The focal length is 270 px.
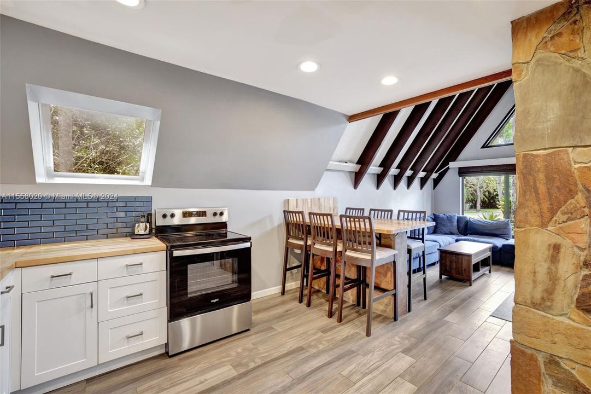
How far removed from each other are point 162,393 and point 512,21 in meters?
3.27

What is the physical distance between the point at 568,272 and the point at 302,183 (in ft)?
9.62

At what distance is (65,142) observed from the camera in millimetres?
2406

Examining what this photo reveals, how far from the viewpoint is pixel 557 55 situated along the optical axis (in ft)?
4.93

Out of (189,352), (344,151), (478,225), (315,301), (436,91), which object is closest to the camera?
(189,352)

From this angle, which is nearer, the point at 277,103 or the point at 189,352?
the point at 189,352

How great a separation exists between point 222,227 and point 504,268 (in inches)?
195

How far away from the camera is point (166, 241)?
7.86 ft

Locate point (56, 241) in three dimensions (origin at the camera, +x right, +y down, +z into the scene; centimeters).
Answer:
(-200, 37, 227)

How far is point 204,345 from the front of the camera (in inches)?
94.9

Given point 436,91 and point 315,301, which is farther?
point 315,301

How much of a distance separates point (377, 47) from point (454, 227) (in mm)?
5223

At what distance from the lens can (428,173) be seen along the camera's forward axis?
6648mm

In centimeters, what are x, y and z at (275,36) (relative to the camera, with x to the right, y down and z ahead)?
(-14, -108, 184)

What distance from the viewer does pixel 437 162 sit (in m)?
6.37

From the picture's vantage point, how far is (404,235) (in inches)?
117

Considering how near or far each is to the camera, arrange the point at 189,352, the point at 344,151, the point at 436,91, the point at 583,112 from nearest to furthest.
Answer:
the point at 583,112, the point at 189,352, the point at 436,91, the point at 344,151

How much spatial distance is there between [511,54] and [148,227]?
342 centimetres

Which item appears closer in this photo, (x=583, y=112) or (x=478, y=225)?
(x=583, y=112)

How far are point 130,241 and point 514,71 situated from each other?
10.3 ft

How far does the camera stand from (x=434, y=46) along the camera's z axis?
1.96m

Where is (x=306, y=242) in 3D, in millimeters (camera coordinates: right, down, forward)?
(131, 540, 3260)

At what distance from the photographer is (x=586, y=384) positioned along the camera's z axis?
138 centimetres
